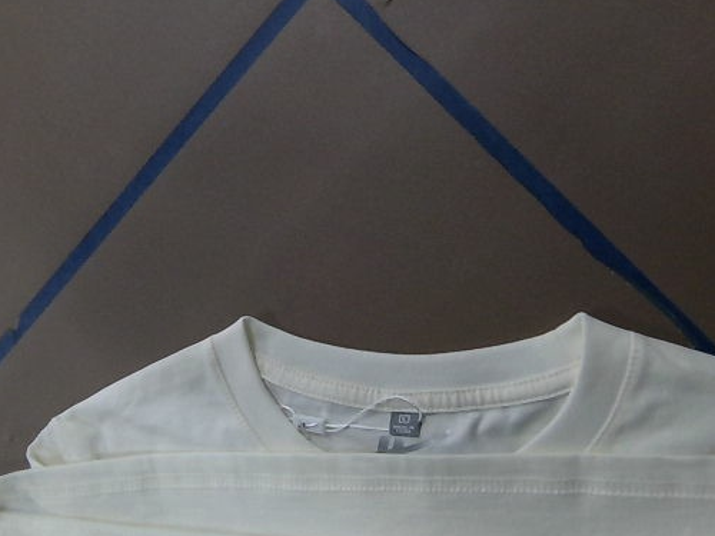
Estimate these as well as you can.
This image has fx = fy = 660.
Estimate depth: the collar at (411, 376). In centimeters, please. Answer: 31.5
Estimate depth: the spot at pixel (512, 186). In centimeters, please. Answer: 31.0
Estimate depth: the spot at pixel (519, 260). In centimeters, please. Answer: 31.0
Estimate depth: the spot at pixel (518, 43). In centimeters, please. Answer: 30.8
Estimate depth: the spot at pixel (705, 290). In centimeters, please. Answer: 29.1
